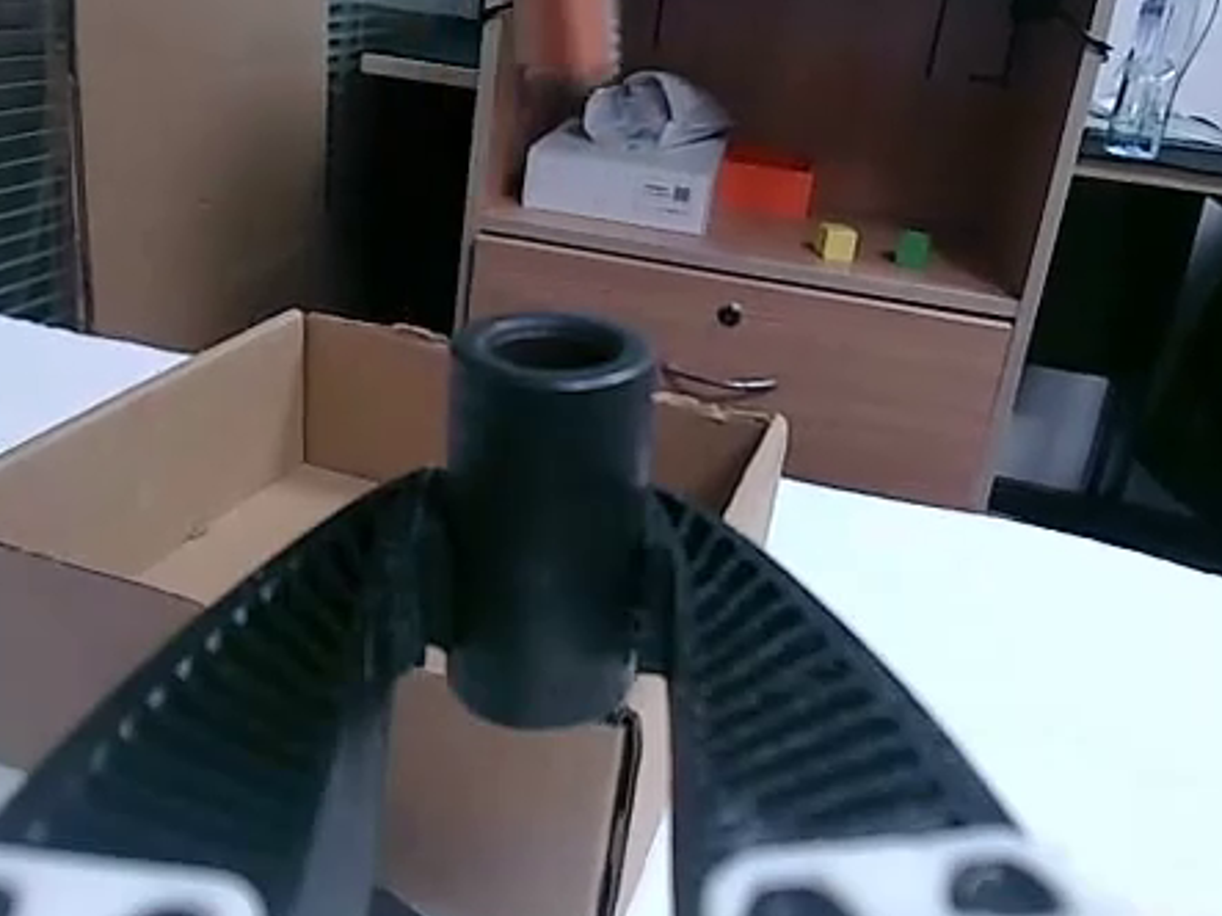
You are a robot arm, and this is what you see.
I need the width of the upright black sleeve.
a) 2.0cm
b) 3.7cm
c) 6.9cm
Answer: a)
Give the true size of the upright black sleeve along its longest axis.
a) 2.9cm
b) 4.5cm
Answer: b)
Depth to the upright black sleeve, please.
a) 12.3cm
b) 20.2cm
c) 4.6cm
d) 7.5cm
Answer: a)
